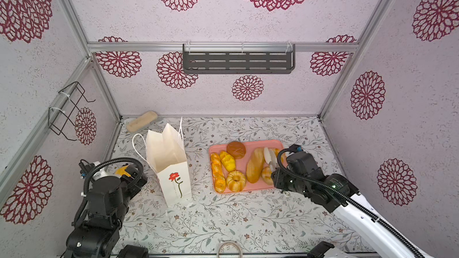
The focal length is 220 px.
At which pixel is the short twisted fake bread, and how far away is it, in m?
(228, 161), 1.006 m
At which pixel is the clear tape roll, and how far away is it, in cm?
(240, 250), 78.0 cm
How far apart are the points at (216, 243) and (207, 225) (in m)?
0.072
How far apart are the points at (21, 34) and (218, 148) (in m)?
0.826
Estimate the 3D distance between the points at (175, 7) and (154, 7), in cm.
7.9
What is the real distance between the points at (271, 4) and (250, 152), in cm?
63.2
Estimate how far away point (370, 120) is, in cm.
92.8
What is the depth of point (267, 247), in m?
0.809
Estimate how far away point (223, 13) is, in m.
0.858
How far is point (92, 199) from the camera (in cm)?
44.5
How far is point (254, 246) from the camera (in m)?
0.810
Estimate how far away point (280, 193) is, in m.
0.945
